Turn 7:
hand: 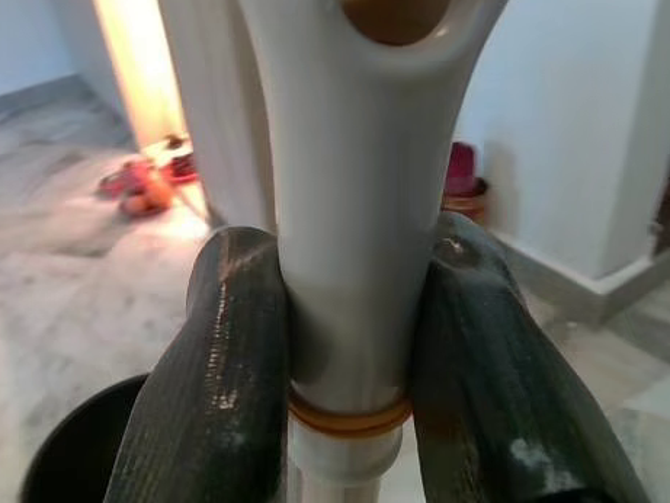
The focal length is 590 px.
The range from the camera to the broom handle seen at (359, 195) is 6.9 cm.
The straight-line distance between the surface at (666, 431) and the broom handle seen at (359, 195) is 105.9 cm.
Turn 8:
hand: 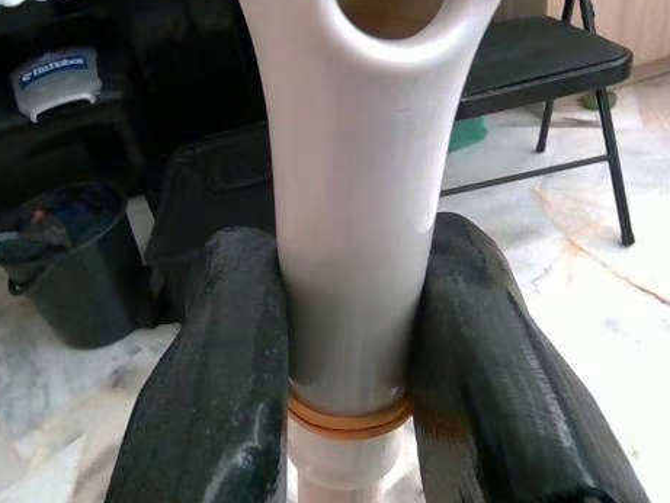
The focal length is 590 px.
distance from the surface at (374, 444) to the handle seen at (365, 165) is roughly 5.6 cm
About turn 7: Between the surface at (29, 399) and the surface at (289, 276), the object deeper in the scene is the surface at (29, 399).
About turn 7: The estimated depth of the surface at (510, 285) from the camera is 8.6 cm.
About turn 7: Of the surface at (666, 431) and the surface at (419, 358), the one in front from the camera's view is the surface at (419, 358).
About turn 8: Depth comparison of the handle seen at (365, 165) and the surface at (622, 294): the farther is the surface at (622, 294).
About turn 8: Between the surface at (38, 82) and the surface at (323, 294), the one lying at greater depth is the surface at (38, 82).
